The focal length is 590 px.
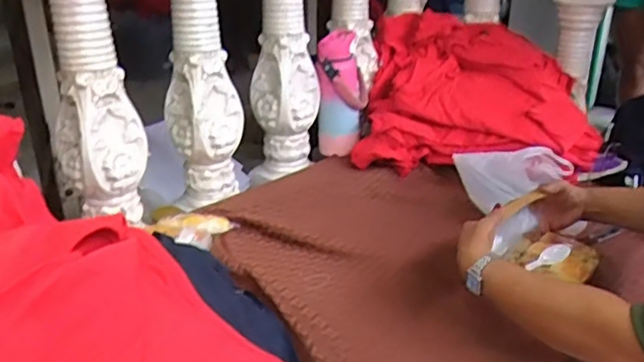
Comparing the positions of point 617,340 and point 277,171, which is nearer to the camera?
point 617,340

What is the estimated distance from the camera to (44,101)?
1195 millimetres

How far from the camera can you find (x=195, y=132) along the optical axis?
104.4 cm

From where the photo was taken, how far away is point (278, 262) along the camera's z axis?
0.940 m

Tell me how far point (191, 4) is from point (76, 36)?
21.3 cm

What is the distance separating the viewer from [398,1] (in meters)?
1.419

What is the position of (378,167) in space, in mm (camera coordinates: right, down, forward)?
(115, -28, 1195)

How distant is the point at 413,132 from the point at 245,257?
46.4 cm

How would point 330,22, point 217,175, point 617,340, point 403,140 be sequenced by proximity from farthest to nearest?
point 330,22
point 403,140
point 217,175
point 617,340

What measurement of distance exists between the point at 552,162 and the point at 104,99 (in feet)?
2.645

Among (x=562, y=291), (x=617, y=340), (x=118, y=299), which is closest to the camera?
(x=118, y=299)

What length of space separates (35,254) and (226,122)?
665 millimetres

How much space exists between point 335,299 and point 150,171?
689 millimetres

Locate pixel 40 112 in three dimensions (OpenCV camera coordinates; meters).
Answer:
(-0.587, -0.144, 1.229)

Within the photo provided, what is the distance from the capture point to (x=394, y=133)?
120.4 centimetres

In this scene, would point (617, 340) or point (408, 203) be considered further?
point (408, 203)

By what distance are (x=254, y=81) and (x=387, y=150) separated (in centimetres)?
31.3

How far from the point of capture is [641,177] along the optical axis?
109.9 centimetres

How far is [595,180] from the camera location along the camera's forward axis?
1.198 m

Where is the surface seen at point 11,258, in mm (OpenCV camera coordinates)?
(-223, 56, 423)

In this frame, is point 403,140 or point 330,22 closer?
point 403,140

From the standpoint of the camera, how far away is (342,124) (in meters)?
1.272

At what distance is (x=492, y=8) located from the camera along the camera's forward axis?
1.414 meters
